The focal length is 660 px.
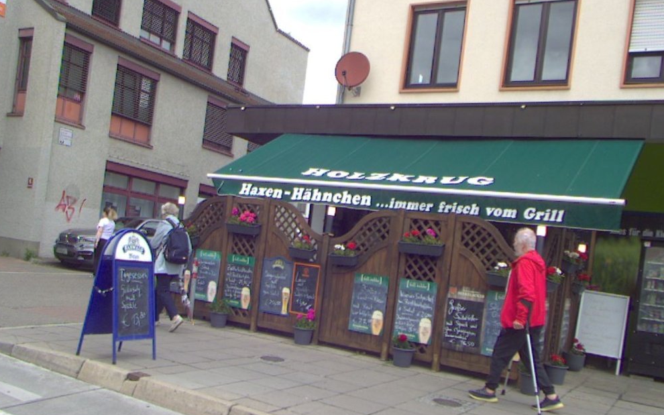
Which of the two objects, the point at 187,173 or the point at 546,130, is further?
the point at 187,173

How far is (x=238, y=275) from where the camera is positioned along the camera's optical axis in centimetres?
969

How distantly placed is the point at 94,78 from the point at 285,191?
1292 cm

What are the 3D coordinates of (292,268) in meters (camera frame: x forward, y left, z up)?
(9.26, 0.57, -0.83)

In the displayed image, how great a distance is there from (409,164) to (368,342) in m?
2.72

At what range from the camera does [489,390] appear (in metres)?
6.76

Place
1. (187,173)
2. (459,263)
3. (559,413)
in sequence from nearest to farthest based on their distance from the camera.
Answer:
(559,413) < (459,263) < (187,173)

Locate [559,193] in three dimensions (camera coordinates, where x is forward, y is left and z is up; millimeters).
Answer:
(7981, -2645, 147)

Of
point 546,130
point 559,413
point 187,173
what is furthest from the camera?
point 187,173

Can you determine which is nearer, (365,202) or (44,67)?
(365,202)

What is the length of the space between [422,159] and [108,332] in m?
5.48

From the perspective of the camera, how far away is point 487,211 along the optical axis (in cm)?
820

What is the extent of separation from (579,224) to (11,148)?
1653cm

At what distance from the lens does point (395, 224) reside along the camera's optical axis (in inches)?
339

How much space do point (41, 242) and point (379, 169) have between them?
12.7 m

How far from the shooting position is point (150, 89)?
22.8 meters

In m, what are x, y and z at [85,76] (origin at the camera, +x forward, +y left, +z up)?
(19.96, 7.53, 3.85)

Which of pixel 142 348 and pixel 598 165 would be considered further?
pixel 598 165

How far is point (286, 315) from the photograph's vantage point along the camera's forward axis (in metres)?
9.33

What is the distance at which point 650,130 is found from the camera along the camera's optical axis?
30.8 feet

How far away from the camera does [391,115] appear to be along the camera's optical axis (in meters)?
11.2

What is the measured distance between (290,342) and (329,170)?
8.61 feet

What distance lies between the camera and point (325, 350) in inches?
337
